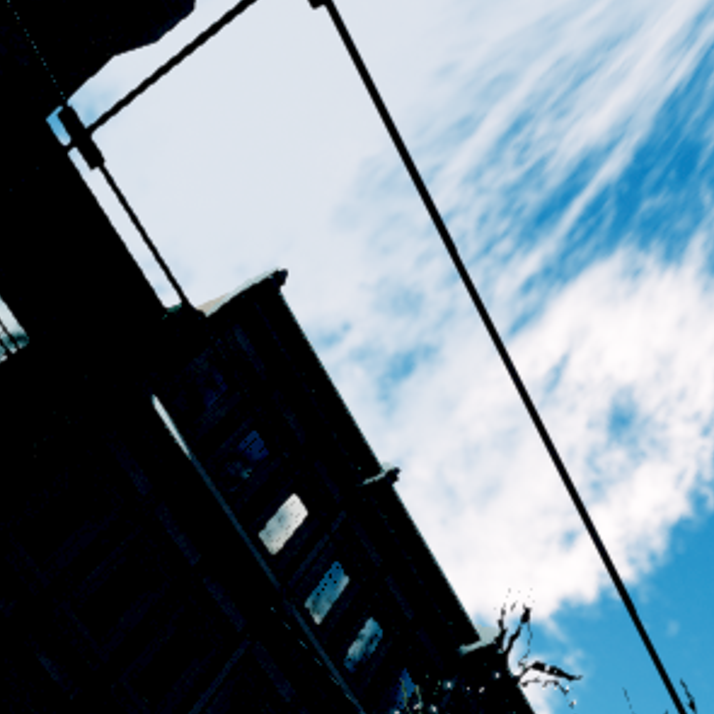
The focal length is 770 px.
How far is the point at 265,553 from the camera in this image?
587 inches

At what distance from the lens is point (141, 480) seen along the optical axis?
43.0 feet

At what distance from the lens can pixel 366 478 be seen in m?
17.1

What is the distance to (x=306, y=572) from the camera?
1547 cm

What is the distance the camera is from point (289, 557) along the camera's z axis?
1547cm

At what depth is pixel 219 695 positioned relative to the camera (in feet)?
44.3

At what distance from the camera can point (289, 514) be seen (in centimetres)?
1573
